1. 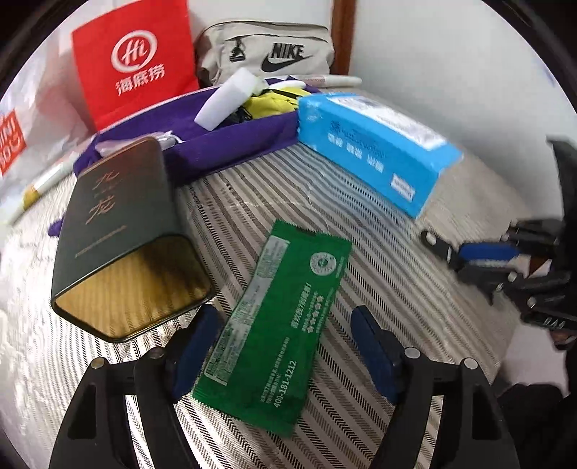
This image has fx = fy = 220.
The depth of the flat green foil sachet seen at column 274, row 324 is 114 millimeters.
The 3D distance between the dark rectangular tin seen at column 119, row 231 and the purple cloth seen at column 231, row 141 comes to 144 millimeters.
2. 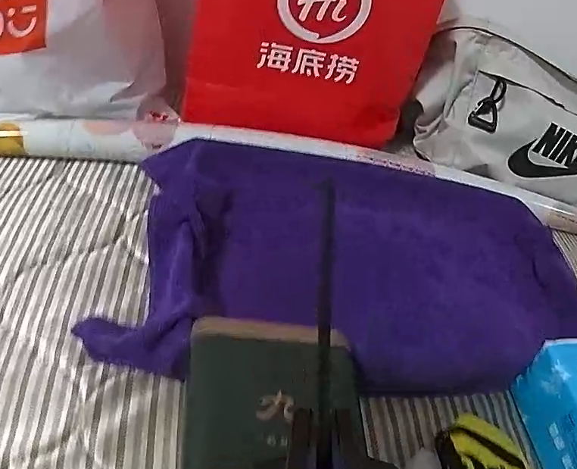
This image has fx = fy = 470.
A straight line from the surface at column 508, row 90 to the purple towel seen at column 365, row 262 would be 275 millimeters long.
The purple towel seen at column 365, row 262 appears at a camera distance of 358 millimeters.
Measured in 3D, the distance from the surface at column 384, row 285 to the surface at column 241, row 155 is 160 millimeters.
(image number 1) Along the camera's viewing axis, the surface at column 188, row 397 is 91 millimeters out.
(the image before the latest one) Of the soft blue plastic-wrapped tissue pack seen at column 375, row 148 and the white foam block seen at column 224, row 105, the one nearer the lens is the soft blue plastic-wrapped tissue pack.
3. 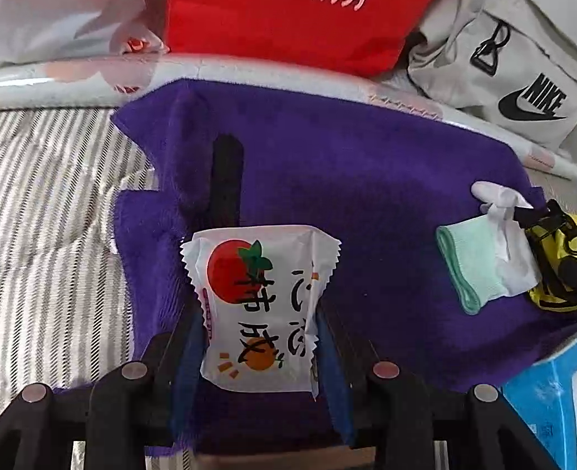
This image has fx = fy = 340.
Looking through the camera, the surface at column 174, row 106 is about 185 millimeters away.
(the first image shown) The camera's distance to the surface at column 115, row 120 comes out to 273 millimeters.
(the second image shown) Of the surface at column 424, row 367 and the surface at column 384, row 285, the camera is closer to the surface at column 424, row 367.
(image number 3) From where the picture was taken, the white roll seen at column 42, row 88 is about 175 millimeters away.
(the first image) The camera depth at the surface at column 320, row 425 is 86 millimeters.
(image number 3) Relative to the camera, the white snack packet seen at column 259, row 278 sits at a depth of 114 millimeters.
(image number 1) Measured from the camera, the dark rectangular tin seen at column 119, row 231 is 73 millimeters away.
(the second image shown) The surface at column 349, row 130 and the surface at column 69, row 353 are 351 millimeters apart.
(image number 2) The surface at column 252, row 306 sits 299 millimeters from the camera.
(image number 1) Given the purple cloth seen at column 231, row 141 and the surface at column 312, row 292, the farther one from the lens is the purple cloth seen at column 231, row 141.
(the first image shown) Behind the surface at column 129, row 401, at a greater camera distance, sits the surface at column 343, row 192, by 102 millimeters.
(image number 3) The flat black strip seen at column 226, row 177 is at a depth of 208 millimeters.
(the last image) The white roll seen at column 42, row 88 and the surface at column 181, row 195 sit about 145 millimeters from each other.
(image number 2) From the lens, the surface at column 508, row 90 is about 455 millimeters away.
